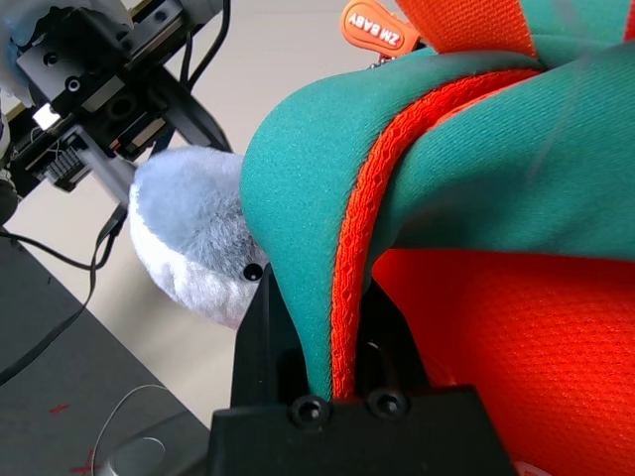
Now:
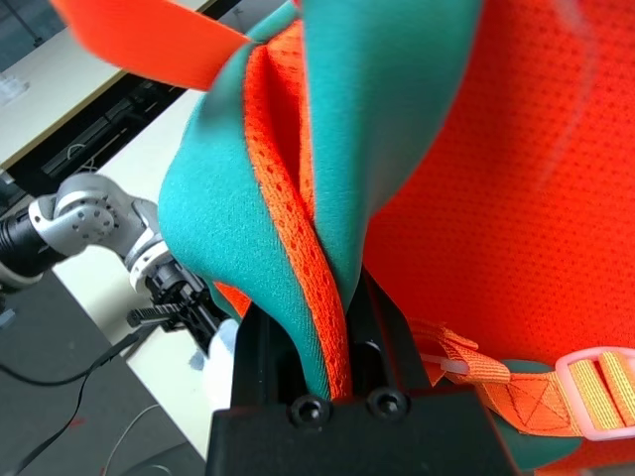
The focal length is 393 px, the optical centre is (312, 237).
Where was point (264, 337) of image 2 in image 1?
on the gripper
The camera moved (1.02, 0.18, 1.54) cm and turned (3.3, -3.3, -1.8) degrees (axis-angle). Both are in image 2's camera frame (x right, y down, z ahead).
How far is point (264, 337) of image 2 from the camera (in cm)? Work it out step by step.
In image 1: it moves with the camera, so can't triangulate
Estimated depth ≈ 8.6 cm
